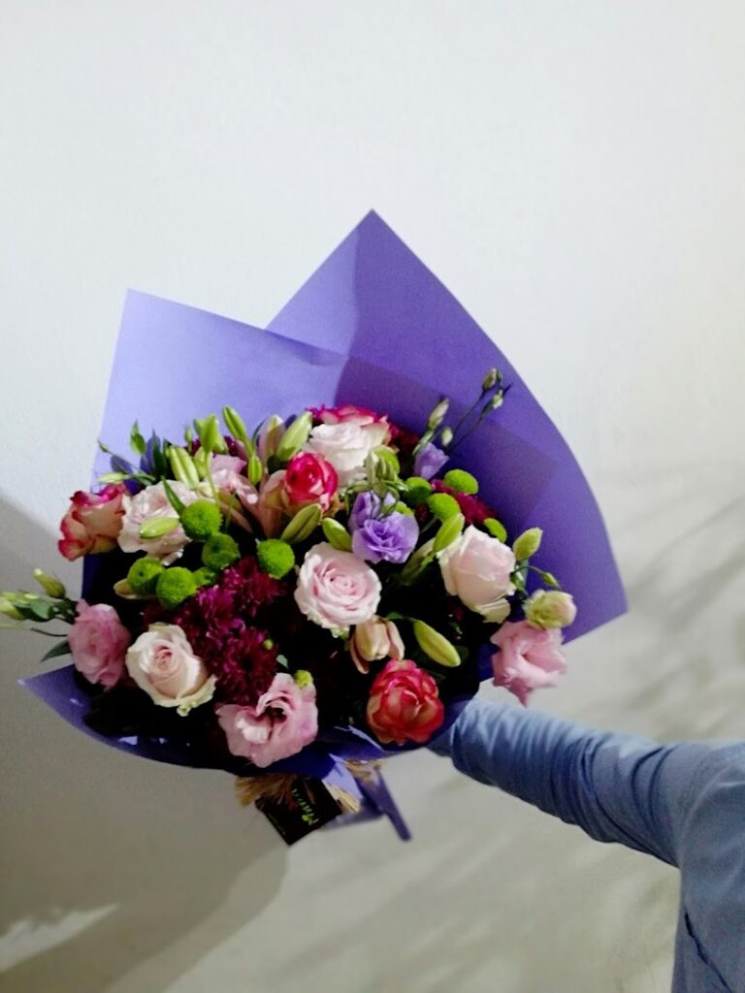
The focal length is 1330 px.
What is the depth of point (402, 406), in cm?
123.0
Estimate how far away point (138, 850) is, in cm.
148.5
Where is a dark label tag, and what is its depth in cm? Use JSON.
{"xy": [301, 810], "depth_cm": 121.0}
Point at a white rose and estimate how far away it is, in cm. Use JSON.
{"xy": [479, 573], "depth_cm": 105.2}
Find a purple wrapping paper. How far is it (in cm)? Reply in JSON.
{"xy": [372, 367], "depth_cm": 122.4}
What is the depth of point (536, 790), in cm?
130.0
